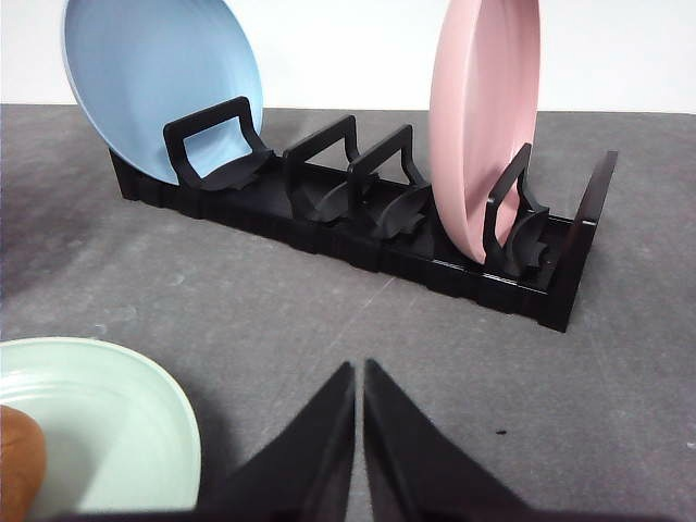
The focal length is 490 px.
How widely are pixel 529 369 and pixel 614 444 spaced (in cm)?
5.7

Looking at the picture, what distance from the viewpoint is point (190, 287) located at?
0.35 m

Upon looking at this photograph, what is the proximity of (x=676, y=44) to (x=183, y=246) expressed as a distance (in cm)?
65.0

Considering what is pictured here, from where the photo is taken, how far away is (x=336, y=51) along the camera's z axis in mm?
661

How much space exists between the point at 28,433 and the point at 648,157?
606mm

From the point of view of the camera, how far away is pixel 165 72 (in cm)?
45.2

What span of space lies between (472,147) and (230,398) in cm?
23.9

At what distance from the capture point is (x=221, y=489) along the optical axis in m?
0.07

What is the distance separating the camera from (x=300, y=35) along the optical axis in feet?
2.14

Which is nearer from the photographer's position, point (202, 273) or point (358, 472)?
point (358, 472)

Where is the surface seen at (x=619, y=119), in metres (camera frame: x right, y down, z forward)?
(0.349, -0.187, 0.660)

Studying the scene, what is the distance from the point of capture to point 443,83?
25.2 centimetres

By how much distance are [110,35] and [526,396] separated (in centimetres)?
41.4

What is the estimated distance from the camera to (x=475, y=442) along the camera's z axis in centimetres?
24.4

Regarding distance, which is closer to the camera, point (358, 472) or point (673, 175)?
point (358, 472)

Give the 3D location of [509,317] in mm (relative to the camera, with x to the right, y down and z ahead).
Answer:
(100, 38, 324)

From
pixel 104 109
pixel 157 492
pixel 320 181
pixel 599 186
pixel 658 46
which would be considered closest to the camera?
pixel 157 492

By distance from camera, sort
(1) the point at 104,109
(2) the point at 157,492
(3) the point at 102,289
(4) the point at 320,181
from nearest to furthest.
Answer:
1. (2) the point at 157,492
2. (3) the point at 102,289
3. (1) the point at 104,109
4. (4) the point at 320,181

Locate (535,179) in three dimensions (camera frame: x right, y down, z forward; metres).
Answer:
(0.181, -0.081, 0.502)

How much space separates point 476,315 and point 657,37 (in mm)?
531

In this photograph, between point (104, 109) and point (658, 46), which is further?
point (658, 46)

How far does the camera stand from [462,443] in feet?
0.80

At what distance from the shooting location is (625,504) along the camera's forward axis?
0.716ft
